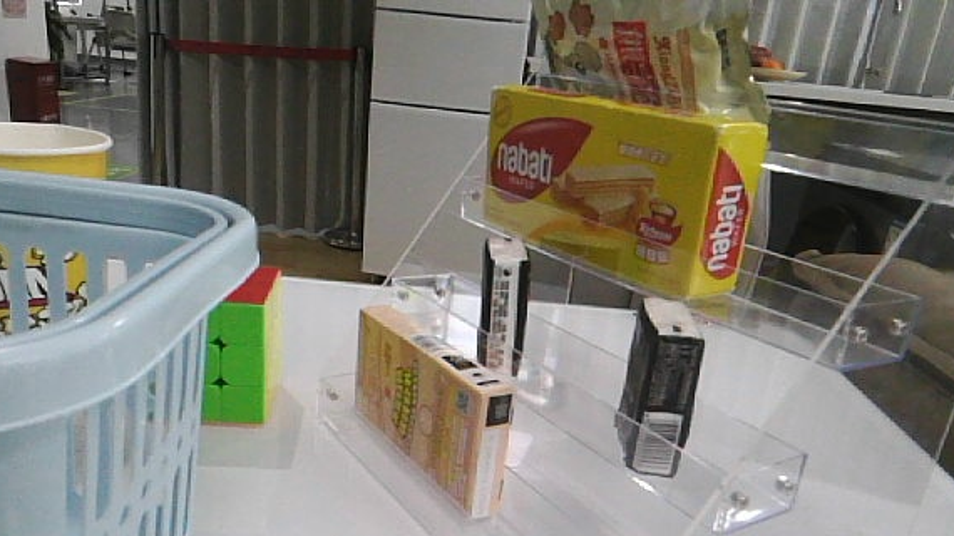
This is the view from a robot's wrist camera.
the tissue size along longest axis (millimetres) ... 84
the tan box at <432, 409>/the basket closer to camera ... basket
dist the basket at <51, 387> to the colour cube at <245, 345> (millimetres) ... 348
width (the yellow wafer box at <631, 175>) (millimetres) ... 91
true distance the tissue at <660, 387> to the yellow wafer box at <631, 175> (millimetres) ... 135
